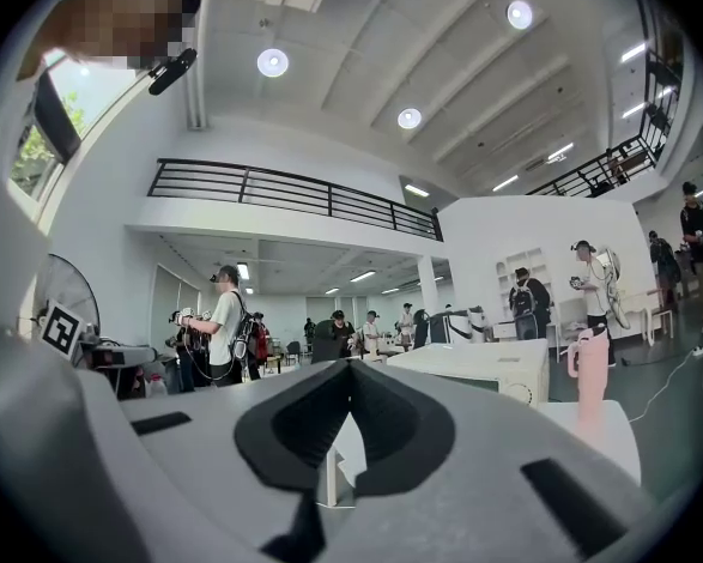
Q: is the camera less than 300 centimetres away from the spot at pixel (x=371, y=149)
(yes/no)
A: No.
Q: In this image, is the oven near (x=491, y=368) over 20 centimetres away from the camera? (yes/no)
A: Yes.
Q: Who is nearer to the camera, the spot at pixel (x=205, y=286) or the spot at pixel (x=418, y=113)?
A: Should be the spot at pixel (x=418, y=113).
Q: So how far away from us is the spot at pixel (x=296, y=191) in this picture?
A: 293 centimetres from the camera.
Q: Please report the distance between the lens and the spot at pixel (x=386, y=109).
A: The spot at pixel (x=386, y=109) sits about 367 centimetres away.
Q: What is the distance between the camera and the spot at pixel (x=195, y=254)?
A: Looks like 304 centimetres.
